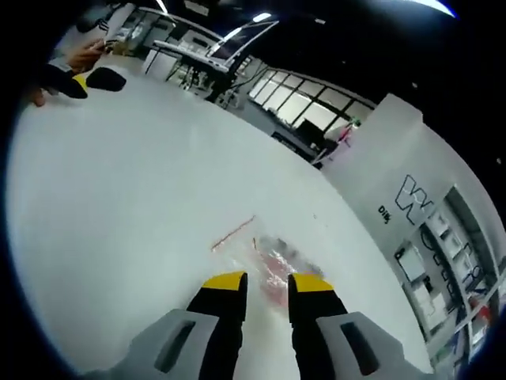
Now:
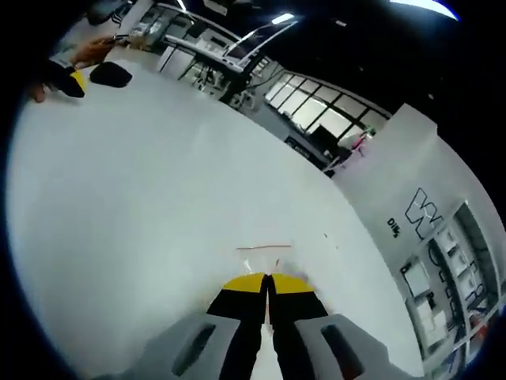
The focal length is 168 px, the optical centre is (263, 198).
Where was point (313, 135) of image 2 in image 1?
[299, 129]
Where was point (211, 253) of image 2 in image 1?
[214, 232]
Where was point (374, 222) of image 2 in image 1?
[364, 211]
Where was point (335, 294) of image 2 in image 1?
[330, 270]
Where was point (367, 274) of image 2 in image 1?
[359, 255]
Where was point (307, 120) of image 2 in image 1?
[292, 115]
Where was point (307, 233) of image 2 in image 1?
[297, 217]
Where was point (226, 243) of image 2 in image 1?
[226, 223]
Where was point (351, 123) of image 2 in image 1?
[336, 115]
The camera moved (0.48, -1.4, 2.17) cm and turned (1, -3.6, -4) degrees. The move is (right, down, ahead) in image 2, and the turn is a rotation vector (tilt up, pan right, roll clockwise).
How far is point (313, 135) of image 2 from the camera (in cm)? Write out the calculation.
In image 1: (299, 129)
Lens distortion: too large to triangulate
Depth by eye ≈ 320.1 cm
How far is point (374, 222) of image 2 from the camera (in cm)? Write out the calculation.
In image 1: (364, 211)
Lens distortion: too large to triangulate
Depth by eye ≈ 201.4 cm
